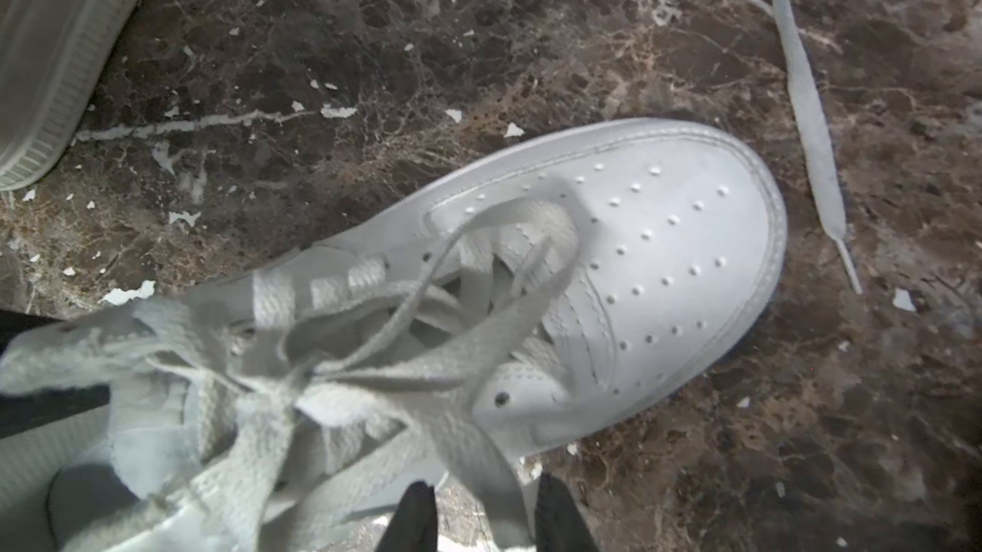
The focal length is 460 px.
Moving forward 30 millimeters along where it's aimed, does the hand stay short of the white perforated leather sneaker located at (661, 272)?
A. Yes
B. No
A
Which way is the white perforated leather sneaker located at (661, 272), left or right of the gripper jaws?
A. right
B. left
A
